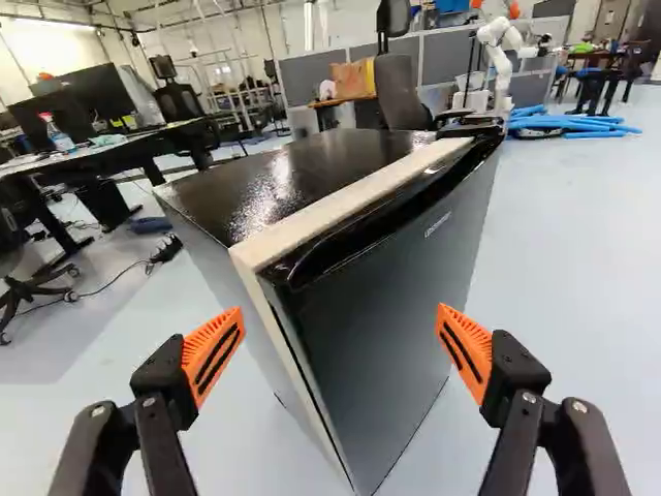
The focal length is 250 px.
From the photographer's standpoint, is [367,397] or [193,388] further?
[367,397]

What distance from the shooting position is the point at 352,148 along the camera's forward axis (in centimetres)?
43.0

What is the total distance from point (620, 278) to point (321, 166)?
5.100 feet

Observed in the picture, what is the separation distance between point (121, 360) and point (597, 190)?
317.5cm

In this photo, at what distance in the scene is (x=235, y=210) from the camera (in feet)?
0.921

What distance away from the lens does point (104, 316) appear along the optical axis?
1366mm

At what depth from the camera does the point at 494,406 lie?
114mm

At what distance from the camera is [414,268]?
0.316 meters

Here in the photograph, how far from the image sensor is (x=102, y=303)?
1.469 meters

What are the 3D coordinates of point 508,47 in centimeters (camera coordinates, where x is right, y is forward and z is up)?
(166.3, 236.0, 209.7)

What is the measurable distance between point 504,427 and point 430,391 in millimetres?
680

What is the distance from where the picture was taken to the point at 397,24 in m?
1.256

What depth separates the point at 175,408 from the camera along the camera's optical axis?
10.9cm

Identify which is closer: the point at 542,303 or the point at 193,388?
the point at 193,388

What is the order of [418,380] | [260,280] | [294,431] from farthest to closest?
[294,431]
[418,380]
[260,280]

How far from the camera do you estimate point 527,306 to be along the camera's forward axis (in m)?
1.058

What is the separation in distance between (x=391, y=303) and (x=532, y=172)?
266.4cm

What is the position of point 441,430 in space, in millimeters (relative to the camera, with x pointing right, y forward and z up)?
(303, 732, -515)

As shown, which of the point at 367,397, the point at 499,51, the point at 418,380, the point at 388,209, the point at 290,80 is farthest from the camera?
the point at 290,80

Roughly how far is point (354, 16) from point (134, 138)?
22.790ft

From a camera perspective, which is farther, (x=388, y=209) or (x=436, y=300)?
(x=436, y=300)

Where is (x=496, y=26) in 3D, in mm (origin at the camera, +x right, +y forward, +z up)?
(1449, 2209, 2164)

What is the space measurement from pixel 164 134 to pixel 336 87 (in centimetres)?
181.6
